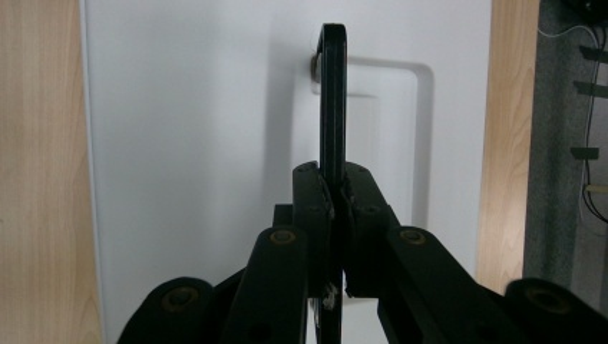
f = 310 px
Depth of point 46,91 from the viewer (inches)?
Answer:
10.0 in
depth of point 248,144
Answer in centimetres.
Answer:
28.0 cm
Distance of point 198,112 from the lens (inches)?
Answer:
10.6 in
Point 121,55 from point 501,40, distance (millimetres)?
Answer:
393 mm
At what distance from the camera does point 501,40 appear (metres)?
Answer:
0.354 m
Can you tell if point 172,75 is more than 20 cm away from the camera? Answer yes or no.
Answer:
Yes
